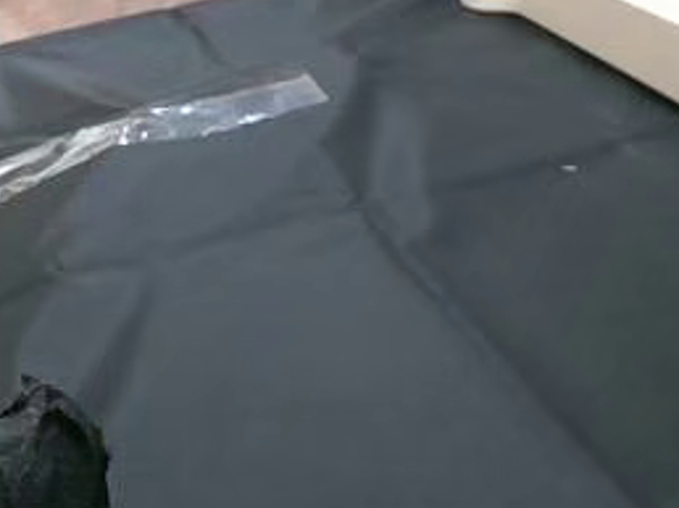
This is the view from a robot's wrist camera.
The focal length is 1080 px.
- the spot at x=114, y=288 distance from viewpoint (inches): 15.8
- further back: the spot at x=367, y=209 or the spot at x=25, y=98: spot at x=25, y=98
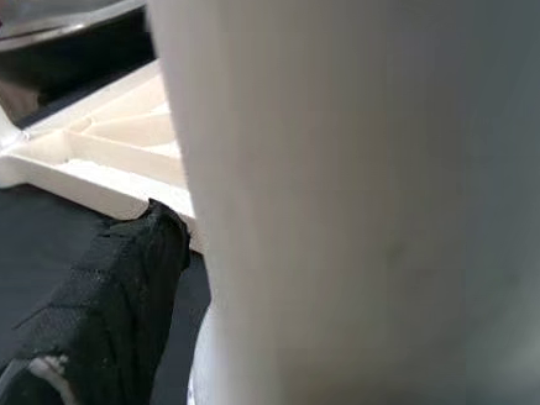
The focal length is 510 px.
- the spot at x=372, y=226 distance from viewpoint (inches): 2.3
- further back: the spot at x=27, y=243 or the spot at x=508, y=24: spot at x=27, y=243
